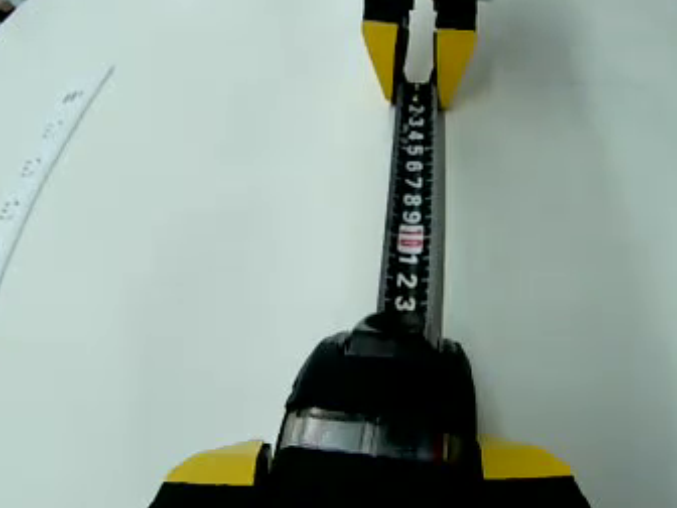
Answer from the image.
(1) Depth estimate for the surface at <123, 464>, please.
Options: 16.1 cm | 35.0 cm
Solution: 16.1 cm
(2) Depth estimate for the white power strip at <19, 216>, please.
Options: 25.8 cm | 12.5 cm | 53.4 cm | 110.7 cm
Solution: 25.8 cm
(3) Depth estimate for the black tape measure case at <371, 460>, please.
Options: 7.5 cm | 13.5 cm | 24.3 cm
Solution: 7.5 cm
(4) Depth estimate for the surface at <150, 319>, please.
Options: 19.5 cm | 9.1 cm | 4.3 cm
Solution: 19.5 cm
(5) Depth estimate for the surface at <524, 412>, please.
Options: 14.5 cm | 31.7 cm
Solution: 14.5 cm
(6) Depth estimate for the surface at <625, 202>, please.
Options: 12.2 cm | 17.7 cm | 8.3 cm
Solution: 17.7 cm
